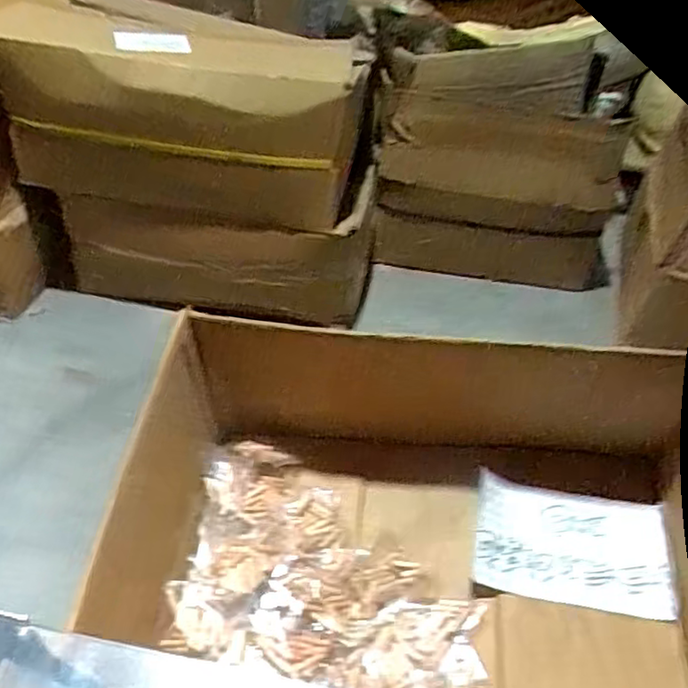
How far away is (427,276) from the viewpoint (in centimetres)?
113.4

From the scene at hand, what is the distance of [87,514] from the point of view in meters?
0.741

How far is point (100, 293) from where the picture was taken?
1.033 meters

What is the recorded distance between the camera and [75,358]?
3.068 feet

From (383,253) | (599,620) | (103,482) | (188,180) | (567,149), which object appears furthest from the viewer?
(383,253)

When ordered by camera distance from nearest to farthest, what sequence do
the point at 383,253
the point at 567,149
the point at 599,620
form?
the point at 599,620 → the point at 567,149 → the point at 383,253

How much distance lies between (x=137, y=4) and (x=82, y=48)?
15.1 cm

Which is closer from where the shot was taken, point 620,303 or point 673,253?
point 673,253

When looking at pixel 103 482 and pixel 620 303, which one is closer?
pixel 103 482

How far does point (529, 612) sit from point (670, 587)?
14.8 cm

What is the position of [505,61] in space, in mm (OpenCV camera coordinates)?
(238, -416, 941)

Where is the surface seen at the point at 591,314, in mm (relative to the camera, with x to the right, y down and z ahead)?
(401, -48, 1034)

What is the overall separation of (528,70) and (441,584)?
73.4 cm

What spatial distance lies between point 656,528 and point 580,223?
1.784ft

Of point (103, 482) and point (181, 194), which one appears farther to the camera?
point (181, 194)

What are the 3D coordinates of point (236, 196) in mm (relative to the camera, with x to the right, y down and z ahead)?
(-146, -200, 869)

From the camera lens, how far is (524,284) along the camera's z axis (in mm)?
1128

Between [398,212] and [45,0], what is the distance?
57.7cm

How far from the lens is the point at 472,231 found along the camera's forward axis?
3.510 feet

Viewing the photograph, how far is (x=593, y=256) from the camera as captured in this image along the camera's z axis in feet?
3.643

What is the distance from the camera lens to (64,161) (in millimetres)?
863

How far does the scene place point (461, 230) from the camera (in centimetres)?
107.1

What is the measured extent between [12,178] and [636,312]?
0.936 metres
